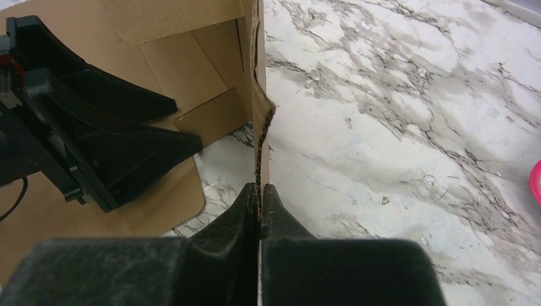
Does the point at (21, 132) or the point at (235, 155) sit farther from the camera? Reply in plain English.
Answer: Of the point at (21, 132) and the point at (235, 155), the more remote from the camera is the point at (235, 155).
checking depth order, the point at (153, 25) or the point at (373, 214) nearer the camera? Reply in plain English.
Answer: Looking at the point at (153, 25) and the point at (373, 214), the camera sits closer to the point at (153, 25).
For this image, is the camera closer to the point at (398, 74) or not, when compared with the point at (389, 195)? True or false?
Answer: False
